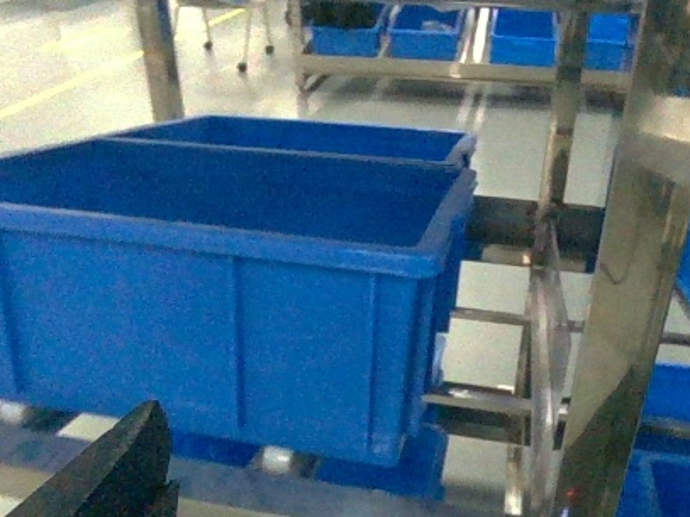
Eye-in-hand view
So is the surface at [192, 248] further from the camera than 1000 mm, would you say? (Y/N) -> N.
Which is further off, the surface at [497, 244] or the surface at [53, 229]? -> The surface at [497, 244].
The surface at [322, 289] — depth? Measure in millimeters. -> About 467 mm.
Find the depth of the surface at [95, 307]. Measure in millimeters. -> About 526 mm.
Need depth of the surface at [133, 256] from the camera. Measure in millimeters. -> About 499 mm.
